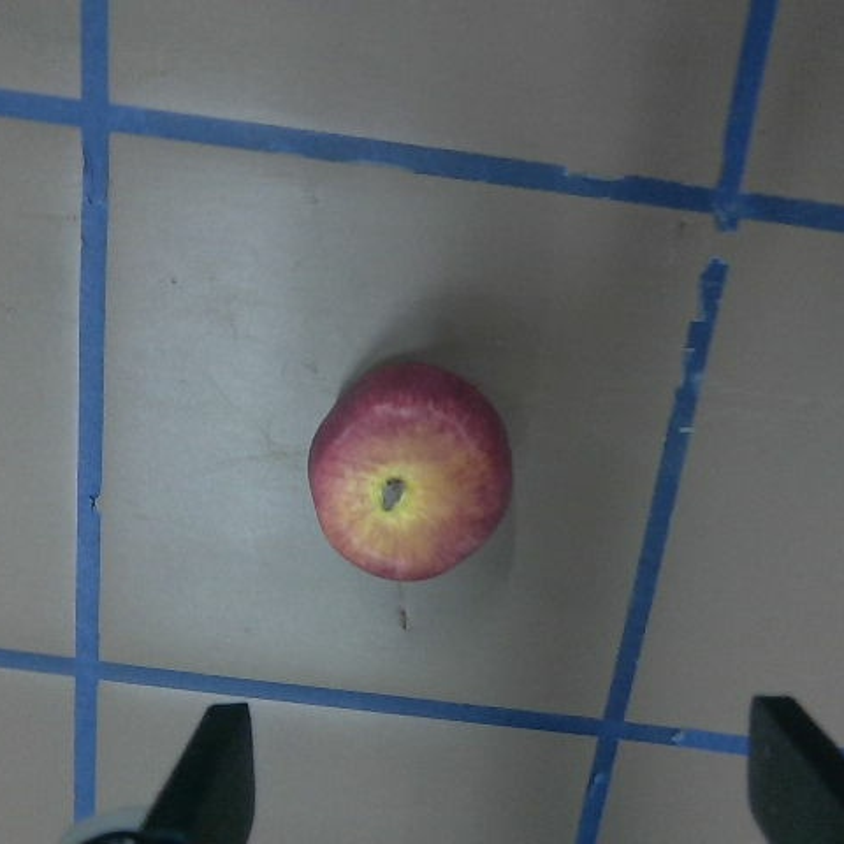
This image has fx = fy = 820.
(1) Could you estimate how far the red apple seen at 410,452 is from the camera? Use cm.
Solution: 27.5 cm.
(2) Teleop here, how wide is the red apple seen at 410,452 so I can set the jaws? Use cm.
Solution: 7.5 cm.
